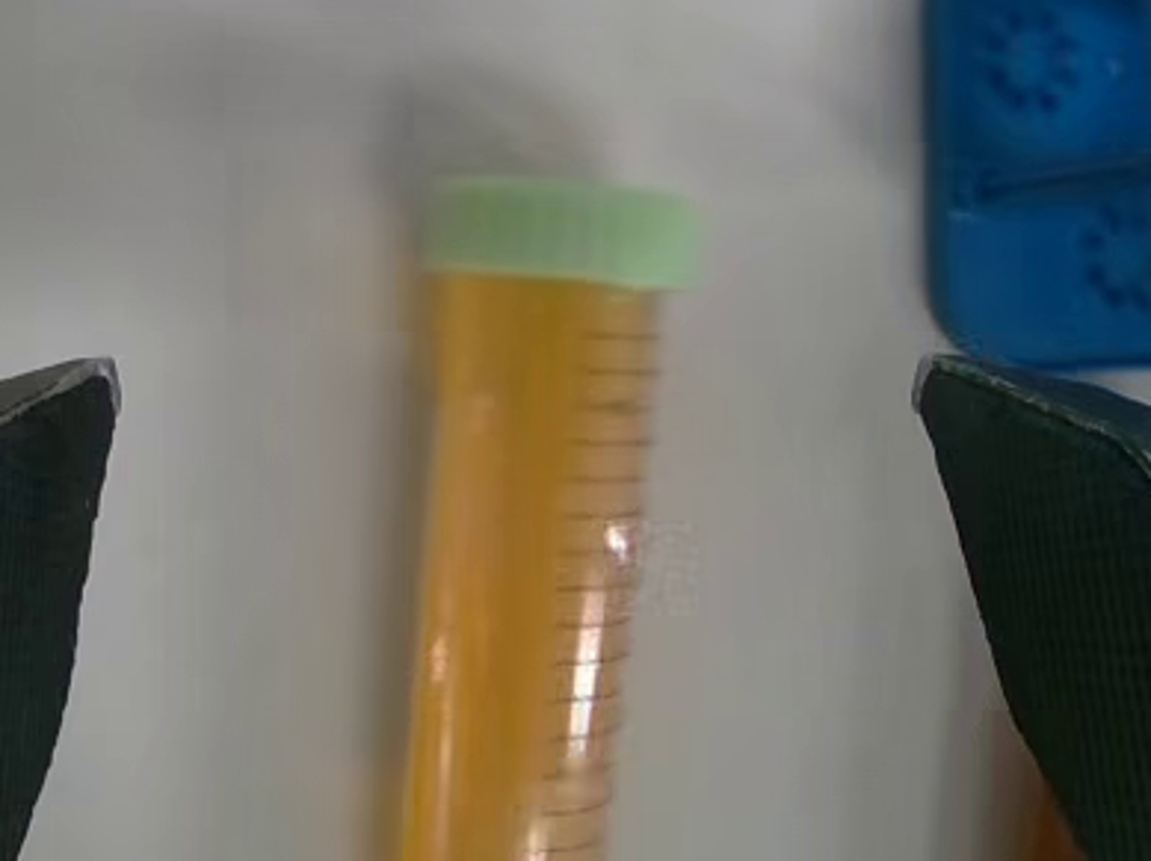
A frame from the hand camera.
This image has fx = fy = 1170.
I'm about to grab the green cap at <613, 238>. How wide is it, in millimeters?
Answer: 11
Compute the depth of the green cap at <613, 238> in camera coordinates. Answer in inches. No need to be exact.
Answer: 6
